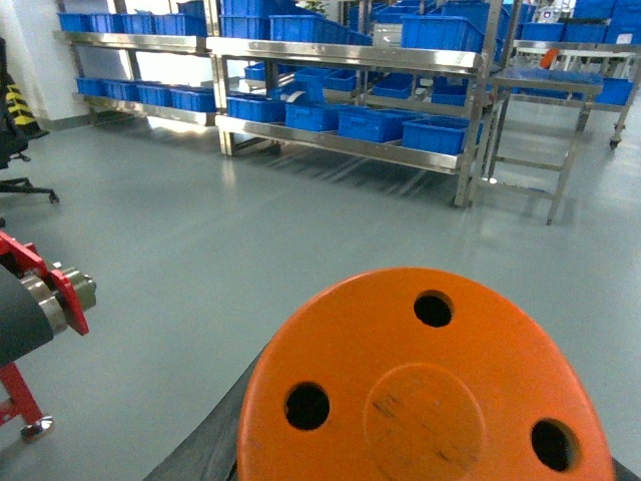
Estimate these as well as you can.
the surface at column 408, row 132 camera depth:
245 centimeters
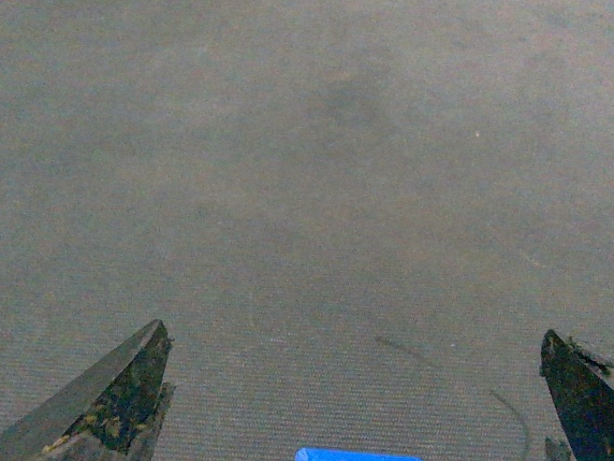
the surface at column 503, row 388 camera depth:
24 centimeters
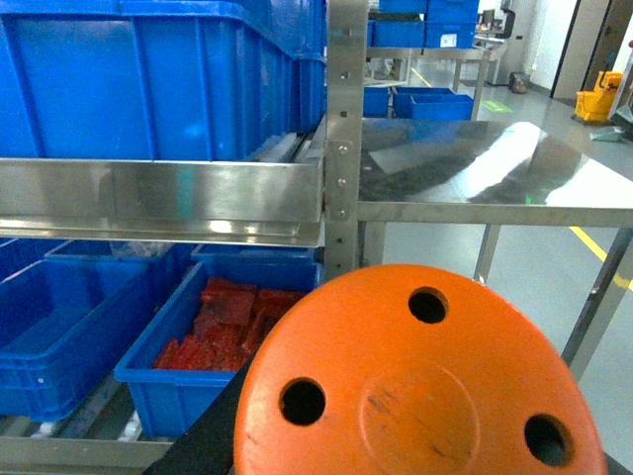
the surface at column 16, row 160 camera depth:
44 centimeters
